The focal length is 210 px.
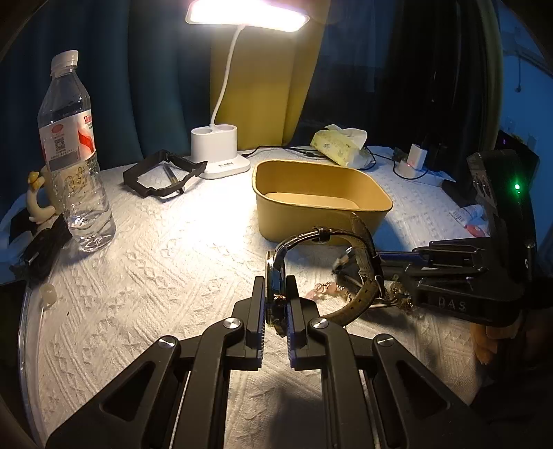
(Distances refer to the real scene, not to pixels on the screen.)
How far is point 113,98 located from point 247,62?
0.888 ft

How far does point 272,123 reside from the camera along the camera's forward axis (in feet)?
1.45

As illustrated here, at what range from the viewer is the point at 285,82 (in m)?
0.37

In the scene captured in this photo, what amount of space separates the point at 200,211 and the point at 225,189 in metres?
0.07

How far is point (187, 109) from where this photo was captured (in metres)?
0.36

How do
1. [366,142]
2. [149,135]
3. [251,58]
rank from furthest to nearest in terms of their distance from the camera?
[366,142], [149,135], [251,58]

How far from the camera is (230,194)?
0.31 m

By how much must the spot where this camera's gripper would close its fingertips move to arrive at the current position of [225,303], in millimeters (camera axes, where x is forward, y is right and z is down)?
(37, -41, 30)

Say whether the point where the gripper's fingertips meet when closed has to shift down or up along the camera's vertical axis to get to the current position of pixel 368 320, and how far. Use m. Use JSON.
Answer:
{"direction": "down", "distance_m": 0.050}

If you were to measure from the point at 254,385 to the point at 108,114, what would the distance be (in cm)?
47.7

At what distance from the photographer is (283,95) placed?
396mm

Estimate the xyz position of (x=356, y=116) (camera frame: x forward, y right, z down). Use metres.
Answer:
(0.588, 0.269, -0.355)

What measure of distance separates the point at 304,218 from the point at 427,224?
250mm

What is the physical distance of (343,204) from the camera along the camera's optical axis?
0.979 ft

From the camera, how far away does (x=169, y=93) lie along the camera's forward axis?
314 mm

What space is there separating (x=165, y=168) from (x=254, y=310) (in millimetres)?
363

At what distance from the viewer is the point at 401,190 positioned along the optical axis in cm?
38.5

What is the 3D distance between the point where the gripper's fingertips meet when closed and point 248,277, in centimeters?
6.7

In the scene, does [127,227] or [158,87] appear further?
[158,87]

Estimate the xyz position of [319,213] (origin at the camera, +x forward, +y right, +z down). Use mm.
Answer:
(198, 43, -12)

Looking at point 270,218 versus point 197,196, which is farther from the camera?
point 197,196

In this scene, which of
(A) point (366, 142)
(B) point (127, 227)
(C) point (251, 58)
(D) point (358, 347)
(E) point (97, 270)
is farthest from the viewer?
(A) point (366, 142)

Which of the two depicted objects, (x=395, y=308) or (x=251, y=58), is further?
(x=251, y=58)

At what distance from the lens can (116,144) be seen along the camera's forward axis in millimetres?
327

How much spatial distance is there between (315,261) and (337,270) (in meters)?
0.03

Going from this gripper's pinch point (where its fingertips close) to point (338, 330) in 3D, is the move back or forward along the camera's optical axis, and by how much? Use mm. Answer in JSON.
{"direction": "back", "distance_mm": 60}

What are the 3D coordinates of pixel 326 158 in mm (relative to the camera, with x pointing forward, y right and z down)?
(473, 123, -159)
